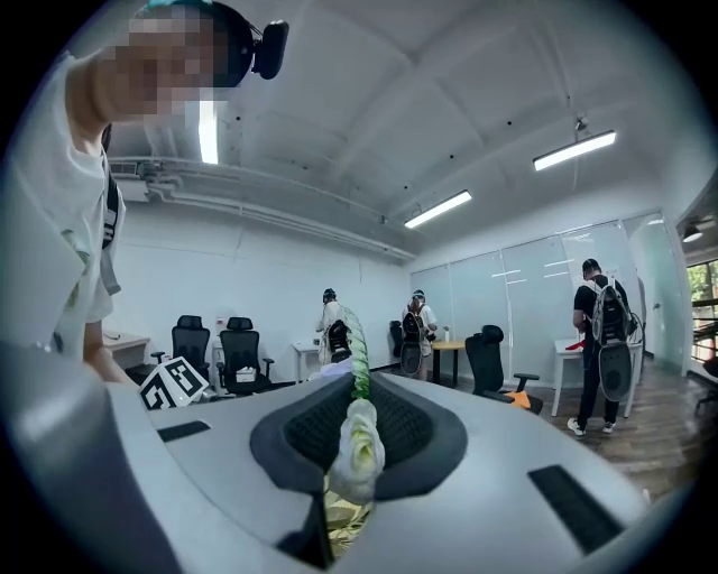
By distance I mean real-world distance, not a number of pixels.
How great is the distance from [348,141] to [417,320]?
3110 millimetres

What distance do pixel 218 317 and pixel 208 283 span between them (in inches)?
23.28

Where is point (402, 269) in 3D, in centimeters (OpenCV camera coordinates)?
(114.0, -54.3, 476.5)

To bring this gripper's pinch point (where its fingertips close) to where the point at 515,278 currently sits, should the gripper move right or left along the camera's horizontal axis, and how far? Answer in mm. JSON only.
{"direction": "right", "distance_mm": 2803}

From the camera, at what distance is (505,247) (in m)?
2.675

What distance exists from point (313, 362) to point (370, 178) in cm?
383.0

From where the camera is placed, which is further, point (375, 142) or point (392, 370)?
point (392, 370)

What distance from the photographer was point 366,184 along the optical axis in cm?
329.0

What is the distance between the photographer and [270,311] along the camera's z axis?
2740 millimetres

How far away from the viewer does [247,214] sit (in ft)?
7.825

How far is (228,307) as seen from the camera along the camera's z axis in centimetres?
233.8

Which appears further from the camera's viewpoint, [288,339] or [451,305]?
[451,305]

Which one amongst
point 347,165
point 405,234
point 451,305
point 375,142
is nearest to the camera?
point 375,142

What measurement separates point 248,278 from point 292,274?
31.09 inches

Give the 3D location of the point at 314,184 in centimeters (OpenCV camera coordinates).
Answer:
(-101.4, -222.6, 322.5)

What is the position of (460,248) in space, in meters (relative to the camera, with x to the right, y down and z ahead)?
(2.221, -0.914, 3.486)

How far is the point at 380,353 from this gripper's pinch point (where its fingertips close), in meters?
4.205

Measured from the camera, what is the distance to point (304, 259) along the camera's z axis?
10.659 ft

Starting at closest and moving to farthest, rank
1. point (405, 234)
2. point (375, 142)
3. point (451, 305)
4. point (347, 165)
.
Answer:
1. point (375, 142)
2. point (347, 165)
3. point (451, 305)
4. point (405, 234)

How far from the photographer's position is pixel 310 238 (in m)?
3.377

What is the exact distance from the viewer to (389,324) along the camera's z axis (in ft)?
13.923

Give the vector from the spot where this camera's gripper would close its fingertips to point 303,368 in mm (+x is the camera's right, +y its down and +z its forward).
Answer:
(-1010, 1328, 2594)

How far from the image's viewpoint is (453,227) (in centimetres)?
365.1

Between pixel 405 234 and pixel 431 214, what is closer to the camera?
pixel 431 214

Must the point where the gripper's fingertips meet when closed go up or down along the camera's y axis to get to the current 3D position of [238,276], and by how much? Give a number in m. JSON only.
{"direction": "up", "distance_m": 0.261}

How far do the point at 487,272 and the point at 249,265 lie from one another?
14.652ft

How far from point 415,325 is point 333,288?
1863 millimetres
